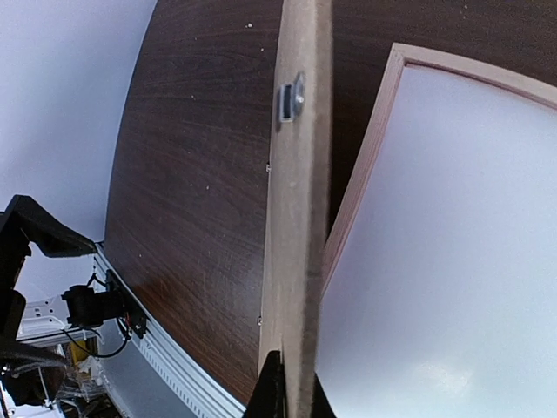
depth order the spot at (71, 238) vs the spot at (232, 284) - farther:
the spot at (232, 284)
the spot at (361, 163) observed depth:
254 millimeters
estimated depth of the spot at (522, 286):
181 millimeters
direct distance the spot at (223, 379)–the spot at (197, 43):
535 millimeters
depth to the spot at (223, 379):
395 millimeters
